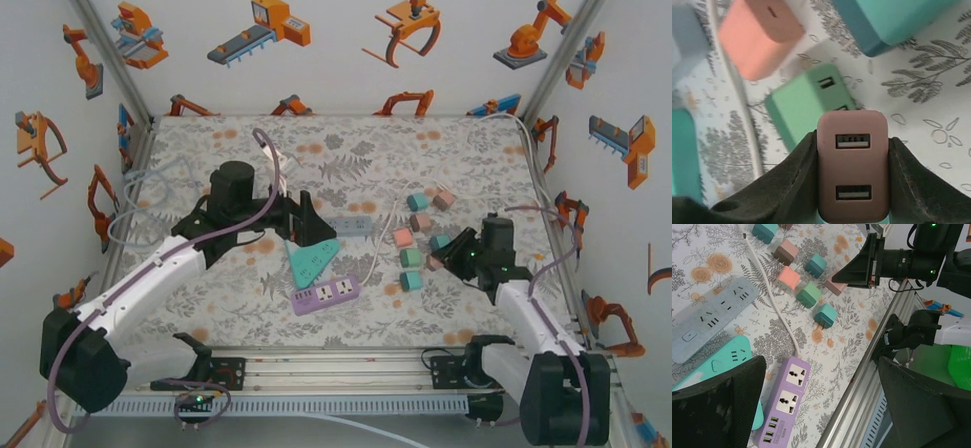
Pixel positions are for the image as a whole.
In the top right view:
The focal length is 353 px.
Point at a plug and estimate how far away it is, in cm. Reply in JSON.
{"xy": [851, 166], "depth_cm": 12.4}
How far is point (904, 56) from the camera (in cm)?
17.6
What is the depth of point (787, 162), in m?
0.11
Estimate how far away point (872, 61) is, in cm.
18.8
